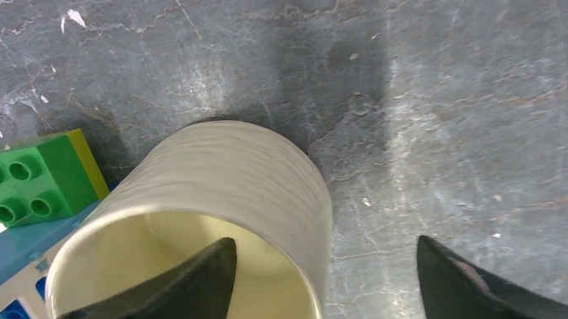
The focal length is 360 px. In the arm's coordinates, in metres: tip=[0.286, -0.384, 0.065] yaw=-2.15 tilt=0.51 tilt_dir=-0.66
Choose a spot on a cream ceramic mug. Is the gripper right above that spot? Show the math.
Cream ceramic mug: pixel (224, 183)
Where the gripper would land: (325, 246)
Offset right in the picture ~ -0.032 m
Offset up in the picture ~ 0.035 m
Picture right, in the arm's axes = (cos(yaw), sin(yaw)) = (cos(-2.15), sin(-2.15)) = (-0.547, -0.837)
Picture up, in the arm's axes = (-sin(yaw), cos(yaw)) = (0.837, -0.547)
Move = offset right * picture right + offset up * picture up = -0.032 * (-0.547, -0.837) + 0.035 * (0.837, -0.547) = (0.047, 0.008) m
Goal = tip + move = (0.286, -0.384) + (0.047, 0.008) = (0.333, -0.376) m
Length of the move = sqrt(0.047**2 + 0.008**2) = 0.048 m
Lined up (within 0.02 m)? 0.048 >= 0.02, so no
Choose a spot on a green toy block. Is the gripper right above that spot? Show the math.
Green toy block: pixel (32, 181)
Where the gripper would land: (325, 246)
Offset right in the picture ~ -0.118 m
Offset up in the picture ~ 0.027 m
Picture right, in the arm's axes = (cos(yaw), sin(yaw)) = (cos(-2.15), sin(-2.15)) = (-0.547, -0.837)
Picture up, in the arm's axes = (-sin(yaw), cos(yaw)) = (0.837, -0.547)
Move = offset right * picture right + offset up * picture up = -0.118 * (-0.547, -0.837) + 0.027 * (0.837, -0.547) = (0.087, 0.084) m
Goal = tip + move = (0.286, -0.384) + (0.087, 0.084) = (0.373, -0.300) m
Length of the move = sqrt(0.087**2 + 0.084**2) = 0.121 m
Lined up (within 0.02 m)? 0.121 >= 0.02, so no
